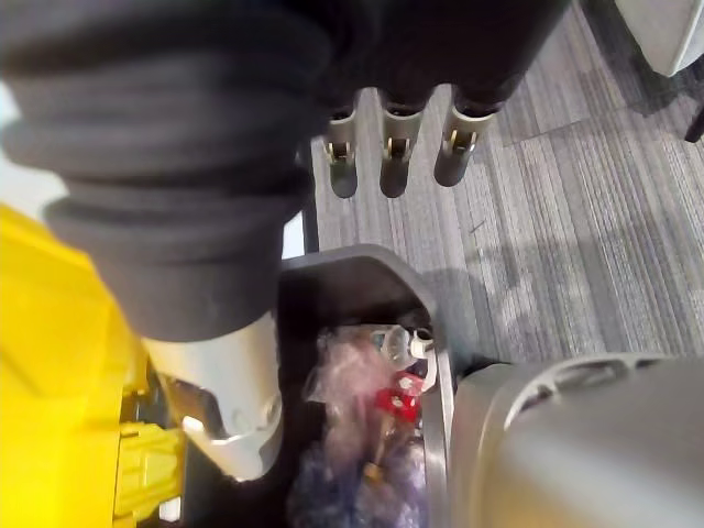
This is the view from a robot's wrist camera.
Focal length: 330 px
the surface at [514, 237] distance from viewpoint	23.9 inches.
viewer distance to the surface at [626, 486]	4.9 inches.
the surface at [691, 217] depth value	19.6 inches.
range to the surface at [603, 138]	22.8 inches.
